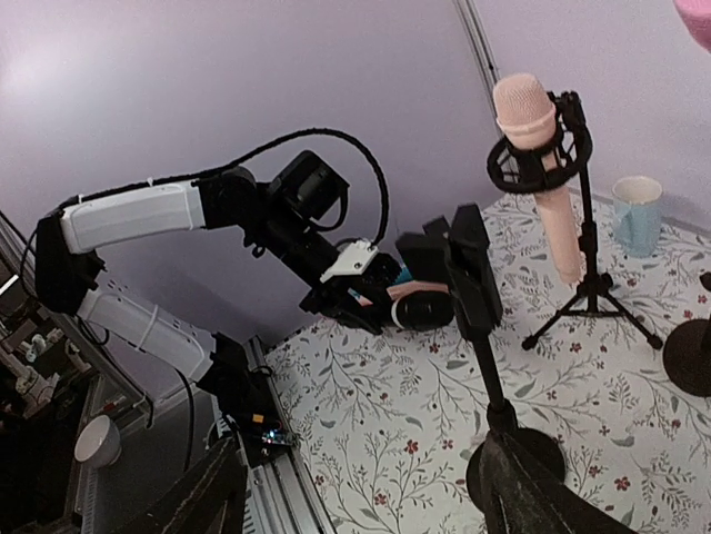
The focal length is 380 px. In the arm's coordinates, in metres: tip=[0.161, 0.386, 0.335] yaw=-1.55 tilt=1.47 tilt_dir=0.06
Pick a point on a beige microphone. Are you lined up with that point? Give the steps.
Beige microphone: pixel (524, 106)
Going straight down, the gripper lands: below the picture
Error right in the picture ≈ 0.142 m
Error up in the picture ≈ 0.220 m
Picture right, in the arm's axes = (cos(yaw), sin(yaw)) = (cos(-1.55), sin(-1.55)) = (0.021, -1.000)
Picture up, in the arm's axes = (-sin(yaw), cos(yaw)) = (1.000, 0.021)
Move = error right × picture right + error up × picture up = 0.142 × (0.021, -1.000) + 0.220 × (1.000, 0.021) = (0.223, -0.137) m
Goal = tip + move = (0.161, 0.386) + (0.223, -0.137) = (0.384, 0.249) m
Length of the move = √(0.223² + (-0.137)²) = 0.262 m
Lined up (within 0.02 m)? 0.262 ≥ 0.02, so no
